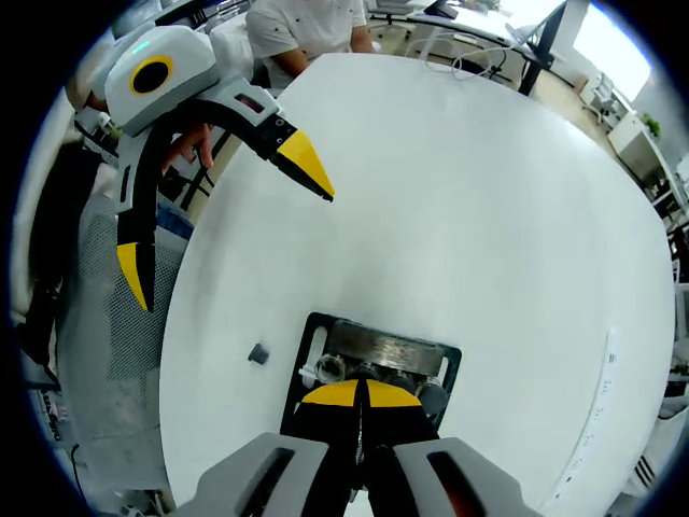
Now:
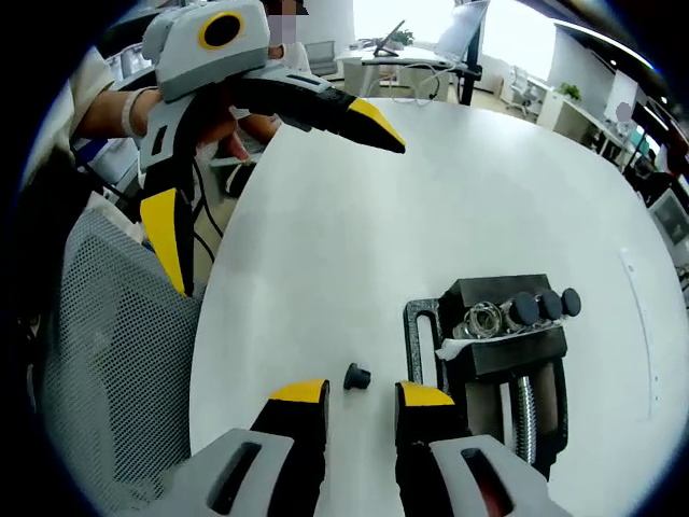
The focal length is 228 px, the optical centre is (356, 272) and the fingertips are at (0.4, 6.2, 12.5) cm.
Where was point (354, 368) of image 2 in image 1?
[259, 347]
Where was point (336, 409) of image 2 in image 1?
[244, 370]
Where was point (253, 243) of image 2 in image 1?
[229, 214]
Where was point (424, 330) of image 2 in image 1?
[318, 339]
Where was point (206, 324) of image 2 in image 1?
[183, 279]
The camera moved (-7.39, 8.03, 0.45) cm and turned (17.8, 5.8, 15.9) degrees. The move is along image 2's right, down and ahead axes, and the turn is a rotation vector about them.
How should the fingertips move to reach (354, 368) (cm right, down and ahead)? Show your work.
Match in image 1: (259, 347)
Lens distortion: too large to triangulate
Depth ≈ 13.6 cm
Right of the camera ≈ -0.1 cm
Down from the camera ≈ 6.1 cm
From the fingertips = (right, down, depth) − fingertips = (-0.1, 6.1, 13.6) − (0.4, 6.2, 12.5) = (-0.5, -0.1, 1.1) cm
Is that point where the fingertips would close? maybe
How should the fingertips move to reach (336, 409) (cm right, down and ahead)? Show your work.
Match in image 1: (244, 370)
Lens distortion: too large to triangulate
Depth ≈ 13.1 cm
Right of the camera ≈ -1.3 cm
Down from the camera ≈ 9.1 cm
From the fingertips = (right, down, depth) − fingertips = (-1.3, 9.1, 13.1) − (0.4, 6.2, 12.5) = (-1.7, 2.9, 0.6) cm
Is that point where the fingertips would close? no
